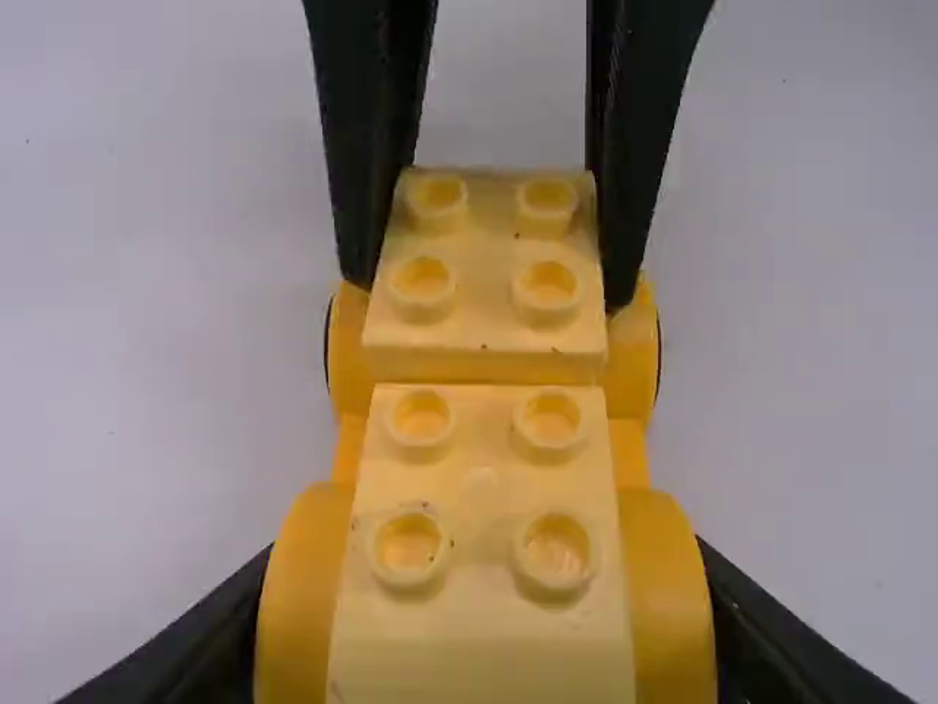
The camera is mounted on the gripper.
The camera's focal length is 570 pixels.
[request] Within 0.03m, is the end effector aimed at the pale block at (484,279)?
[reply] No.
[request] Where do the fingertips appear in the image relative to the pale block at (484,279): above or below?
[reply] Below.
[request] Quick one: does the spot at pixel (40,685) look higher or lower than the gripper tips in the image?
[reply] Lower.
